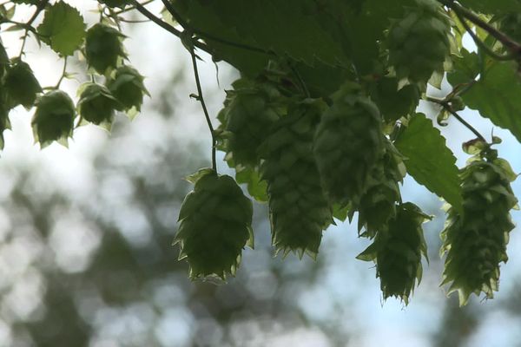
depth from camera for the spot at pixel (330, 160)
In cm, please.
roughly 37.7 cm
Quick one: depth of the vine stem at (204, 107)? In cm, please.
roughly 48.6 cm
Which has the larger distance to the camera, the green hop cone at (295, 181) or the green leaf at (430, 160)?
the green leaf
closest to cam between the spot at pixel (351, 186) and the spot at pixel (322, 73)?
the spot at pixel (351, 186)
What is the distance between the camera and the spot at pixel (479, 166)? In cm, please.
roughly 50.1 cm
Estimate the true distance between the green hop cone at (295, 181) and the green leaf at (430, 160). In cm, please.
roughly 10.3 cm
